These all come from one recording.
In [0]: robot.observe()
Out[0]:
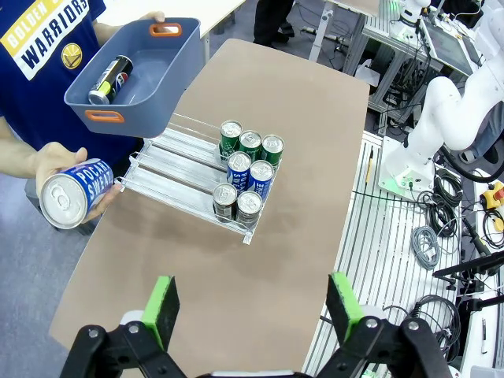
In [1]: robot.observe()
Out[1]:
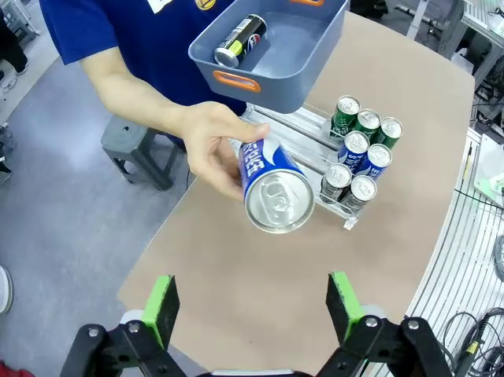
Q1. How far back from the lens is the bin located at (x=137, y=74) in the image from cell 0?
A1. About 55.9 cm from the camera.

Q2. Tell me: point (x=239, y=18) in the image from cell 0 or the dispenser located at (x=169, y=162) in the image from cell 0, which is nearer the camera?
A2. The nearer one is the dispenser located at (x=169, y=162) in the image from cell 0.

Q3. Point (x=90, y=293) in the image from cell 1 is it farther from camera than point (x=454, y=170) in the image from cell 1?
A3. Yes.

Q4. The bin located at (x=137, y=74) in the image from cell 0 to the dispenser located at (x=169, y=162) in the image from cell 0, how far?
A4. 26.3 cm

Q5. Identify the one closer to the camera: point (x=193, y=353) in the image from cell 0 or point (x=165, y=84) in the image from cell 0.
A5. I'd say point (x=165, y=84) in the image from cell 0.

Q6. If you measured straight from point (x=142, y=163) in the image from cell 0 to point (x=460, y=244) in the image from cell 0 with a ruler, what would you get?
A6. 114.1 cm

